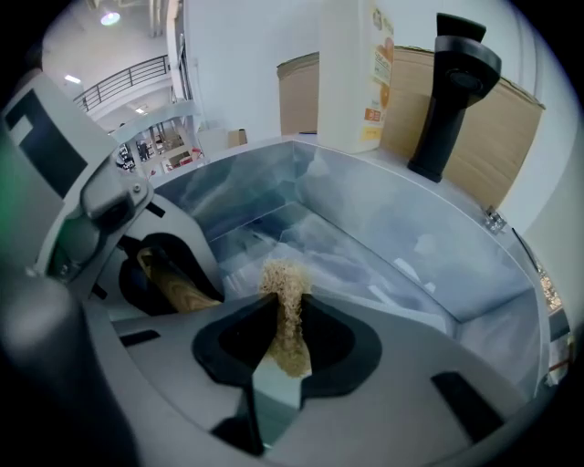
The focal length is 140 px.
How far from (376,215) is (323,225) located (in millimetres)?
102

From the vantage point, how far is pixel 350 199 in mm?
195

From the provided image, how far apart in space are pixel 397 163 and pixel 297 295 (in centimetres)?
20.5

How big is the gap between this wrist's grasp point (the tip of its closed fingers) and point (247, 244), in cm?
13.8

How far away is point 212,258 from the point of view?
0.115 m

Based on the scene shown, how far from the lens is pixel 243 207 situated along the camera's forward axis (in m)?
0.236

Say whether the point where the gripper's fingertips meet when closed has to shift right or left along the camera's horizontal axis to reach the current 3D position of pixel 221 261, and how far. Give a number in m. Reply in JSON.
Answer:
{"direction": "left", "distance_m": 0.104}

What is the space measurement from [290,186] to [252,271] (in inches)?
7.30

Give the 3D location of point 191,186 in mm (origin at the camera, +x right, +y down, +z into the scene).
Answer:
(-135, -58, 157)

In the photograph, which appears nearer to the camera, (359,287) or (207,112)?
(359,287)

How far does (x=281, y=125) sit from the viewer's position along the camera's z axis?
423 millimetres

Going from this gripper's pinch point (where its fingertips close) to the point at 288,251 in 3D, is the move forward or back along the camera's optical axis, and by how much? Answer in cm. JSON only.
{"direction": "forward", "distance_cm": 11.1}

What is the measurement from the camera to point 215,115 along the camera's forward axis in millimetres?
842

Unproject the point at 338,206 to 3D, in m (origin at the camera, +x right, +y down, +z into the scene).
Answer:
(0.078, -0.038, 0.223)

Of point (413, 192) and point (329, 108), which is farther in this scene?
point (329, 108)

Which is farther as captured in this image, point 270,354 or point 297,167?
point 297,167

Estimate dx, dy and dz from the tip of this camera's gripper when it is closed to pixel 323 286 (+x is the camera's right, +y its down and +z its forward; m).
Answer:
(0.050, 0.025, 0.069)

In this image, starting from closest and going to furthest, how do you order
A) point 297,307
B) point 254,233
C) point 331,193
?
point 297,307 → point 331,193 → point 254,233

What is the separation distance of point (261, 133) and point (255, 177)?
1.613ft

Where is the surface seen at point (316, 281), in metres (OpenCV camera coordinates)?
(0.034, 0.072, 0.182)

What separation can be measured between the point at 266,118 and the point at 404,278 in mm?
669

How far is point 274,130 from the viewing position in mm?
479

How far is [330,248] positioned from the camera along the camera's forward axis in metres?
0.221

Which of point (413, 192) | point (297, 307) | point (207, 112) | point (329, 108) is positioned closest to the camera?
point (297, 307)

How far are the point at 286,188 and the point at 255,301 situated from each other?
0.237 meters

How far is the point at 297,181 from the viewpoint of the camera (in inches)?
10.67

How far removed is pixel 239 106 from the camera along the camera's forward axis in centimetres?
55.8
